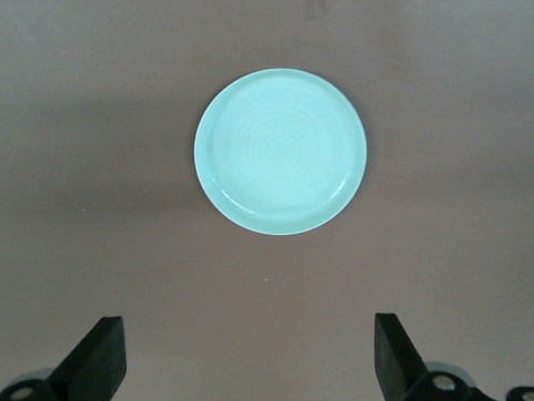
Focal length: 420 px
What's the distance to the plate at (281,144) from the camera position? I need it in cm. Roughly 46.7 centimetres.
Which side would I find the plate at (281,144) on relative to my fingers, left or right? Right.
In the image, to point at the plate at (281,144), up or down for the end effector? Up.
